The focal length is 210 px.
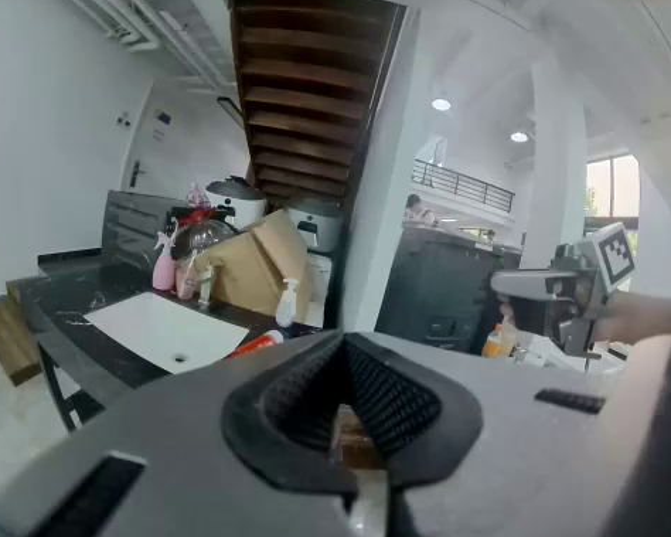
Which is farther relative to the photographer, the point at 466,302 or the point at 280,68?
the point at 280,68

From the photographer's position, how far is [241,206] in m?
1.63

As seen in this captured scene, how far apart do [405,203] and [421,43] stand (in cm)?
96.7

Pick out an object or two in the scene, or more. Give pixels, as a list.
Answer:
- red bottle (254, 346)

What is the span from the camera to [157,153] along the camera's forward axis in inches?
82.62

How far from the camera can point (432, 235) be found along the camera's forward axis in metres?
1.03

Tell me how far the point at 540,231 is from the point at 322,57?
2.00 metres

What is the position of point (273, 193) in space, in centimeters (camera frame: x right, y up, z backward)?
(-89.8, 106.0, -287.4)

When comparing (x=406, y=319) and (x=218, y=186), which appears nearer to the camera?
(x=406, y=319)

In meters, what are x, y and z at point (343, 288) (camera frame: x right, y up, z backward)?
(0.069, -0.180, -1.936)

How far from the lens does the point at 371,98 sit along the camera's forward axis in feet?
4.74

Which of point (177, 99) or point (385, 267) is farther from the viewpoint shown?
point (177, 99)

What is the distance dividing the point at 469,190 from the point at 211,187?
387.0 centimetres

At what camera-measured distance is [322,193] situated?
9.184 ft

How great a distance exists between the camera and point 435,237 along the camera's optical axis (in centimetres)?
102.5

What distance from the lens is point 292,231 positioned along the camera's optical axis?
109.6cm

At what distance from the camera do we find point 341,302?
182.2 centimetres

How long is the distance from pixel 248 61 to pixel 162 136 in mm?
1698
